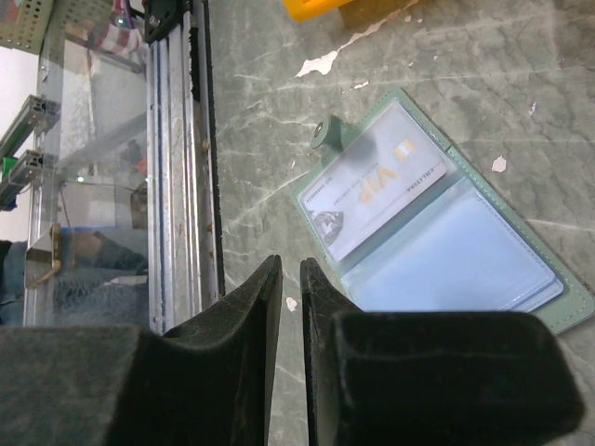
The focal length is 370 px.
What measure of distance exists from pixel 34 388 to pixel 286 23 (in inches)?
12.57

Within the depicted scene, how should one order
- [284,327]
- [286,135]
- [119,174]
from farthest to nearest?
[119,174] → [286,135] → [284,327]

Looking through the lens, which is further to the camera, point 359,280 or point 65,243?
point 65,243

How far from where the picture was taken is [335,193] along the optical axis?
0.789 ft

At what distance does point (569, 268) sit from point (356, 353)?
17.0 cm

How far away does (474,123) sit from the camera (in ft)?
0.639

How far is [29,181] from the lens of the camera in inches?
29.08

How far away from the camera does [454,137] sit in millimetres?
201

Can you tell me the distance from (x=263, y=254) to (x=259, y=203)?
4.1 cm

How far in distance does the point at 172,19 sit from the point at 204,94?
0.380 ft

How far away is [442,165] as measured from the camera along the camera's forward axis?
0.649 feet

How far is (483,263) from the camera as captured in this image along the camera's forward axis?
18.2 cm

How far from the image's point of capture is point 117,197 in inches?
18.68

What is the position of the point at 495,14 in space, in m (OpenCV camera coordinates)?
(0.102, -0.110, 0.193)

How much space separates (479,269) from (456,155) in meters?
0.062

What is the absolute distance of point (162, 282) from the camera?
37.2 cm

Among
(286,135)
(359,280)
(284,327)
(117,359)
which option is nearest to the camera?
(117,359)

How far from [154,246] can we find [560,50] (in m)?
0.371

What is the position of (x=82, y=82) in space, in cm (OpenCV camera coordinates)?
(-37.7, -23.5, 61.4)

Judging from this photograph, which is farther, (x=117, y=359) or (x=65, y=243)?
(x=65, y=243)

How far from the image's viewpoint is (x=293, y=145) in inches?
10.95

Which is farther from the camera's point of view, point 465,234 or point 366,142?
point 366,142

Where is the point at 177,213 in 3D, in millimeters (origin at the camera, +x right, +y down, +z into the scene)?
(-129, -7, 370)
